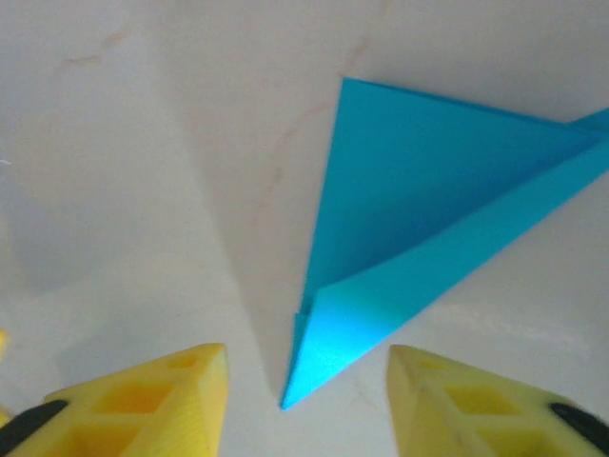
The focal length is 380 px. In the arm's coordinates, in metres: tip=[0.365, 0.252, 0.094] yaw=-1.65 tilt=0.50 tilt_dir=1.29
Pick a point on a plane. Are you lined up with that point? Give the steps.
Plane: at (428, 228)
Spot straight below the gripper: (392, 252)
Offset right in the image ≈ 0.013 m
Offset up in the image ≈ 0.013 m
Image right, in the arm's axes = (cos(yaw), sin(yaw)) = (cos(-1.65), sin(-1.65)) = (-0.079, -0.997)
Image up, in the arm's axes = (-sin(yaw), cos(yaw)) = (0.997, -0.079)
Move = offset right · image right + offset up · image up = 0.013 · (-0.079, -0.997) + 0.013 · (0.997, -0.079) = (0.012, -0.014) m
Target = tip + move = (0.365, 0.252) + (0.012, -0.014) = (0.377, 0.238) m
Length of the move = √(0.012² + (-0.014)²) = 0.018 m
Lined up (within 0.02 m)? 0.018 < 0.02, so yes
